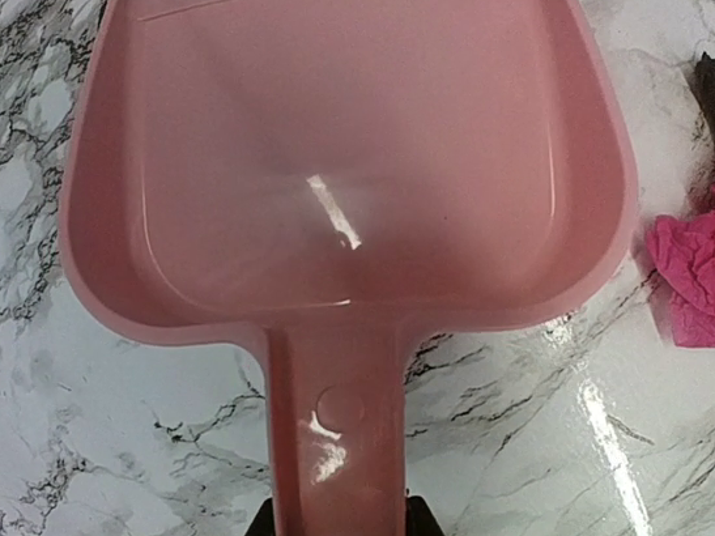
**Less than 20 centimetres between the lens and point (115, 250)? Reply YES or NO.**
YES

**Less than 7 centimetres between the lens and the pink dustpan at (347, 164)? Reply YES or NO.**
NO

**Less than 20 centimetres between the lens and point (564, 8)? Reply YES or NO.**
YES

**Less than 20 centimetres between the lens and point (262, 447)? Reply YES or NO.**
YES

**Less than 5 centimetres between the lens and point (86, 235)? Reply YES or NO.**
NO

**Less than 5.2 centimetres between the lens and point (302, 268)? Reply YES or NO.**
NO

**Let me know the depth of point (30, 192).**
Roughly 15.8 centimetres

